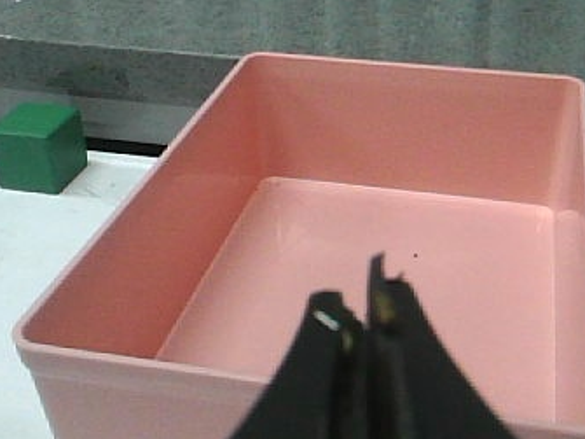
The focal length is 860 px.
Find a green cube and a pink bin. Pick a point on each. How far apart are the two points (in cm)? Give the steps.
Green cube: pixel (35, 142), depth ≈ 62.2 cm
Pink bin: pixel (315, 165), depth ≈ 63.8 cm
Gap in the image plane ≈ 20.1 cm
Depth gap = 63.8 - 62.2 = 1.6 cm
Distance = √(gap in the image plane² + depth gap²) = √(20.1² + 1.6²) = 20.2 cm
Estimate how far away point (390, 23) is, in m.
0.701
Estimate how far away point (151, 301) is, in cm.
46.9
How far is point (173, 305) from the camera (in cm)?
49.9
